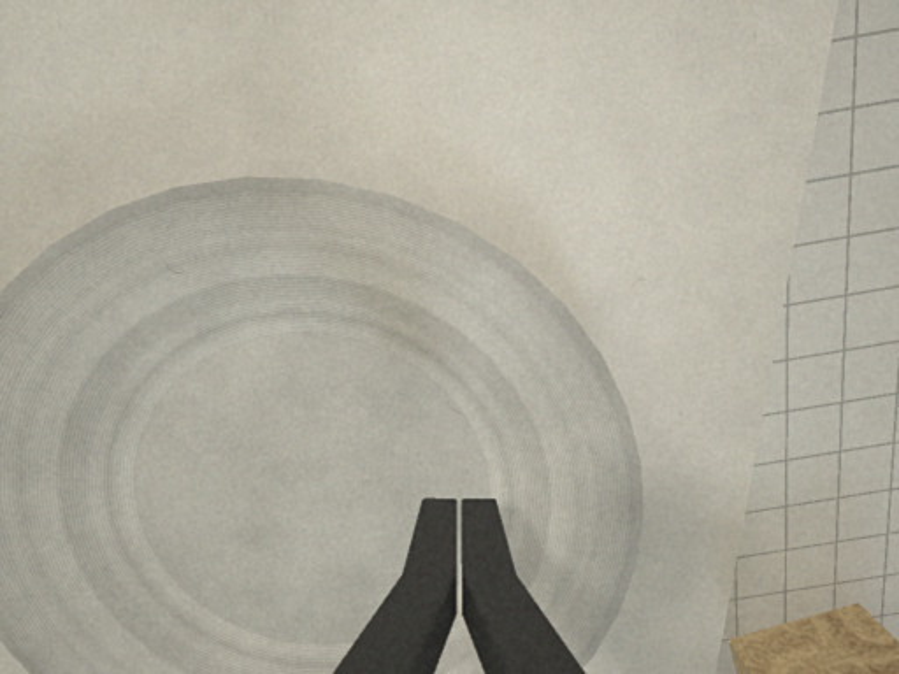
**How much higher or lower than the tool line is the plate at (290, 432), as seen by the wrist camera? Give it in centimetres. Format: JSON Positive means up.**
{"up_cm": 1.1}

**Distance between end-effector fingertips and the point at (694, 467)? Give it in centimetres. Format: JSON**
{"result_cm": 8.4}

**What lateral and vertical jog brings the TCP onto the line toward the point at (892, 288)? Give it in centimetres. Format: JSON Use signs: + is right and up.**
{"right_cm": 12.8, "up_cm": 5.3}

**Looking at the image, how far left or right of the fingertips is the plate? Give it in centimetres. Format: JSON Count right as positive.**
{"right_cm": -5.0}

**What's the sideways correction so the jaws line up with the point at (813, 460)? Give it in centimetres. Format: JSON Count right as positive.**
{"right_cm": 11.5}

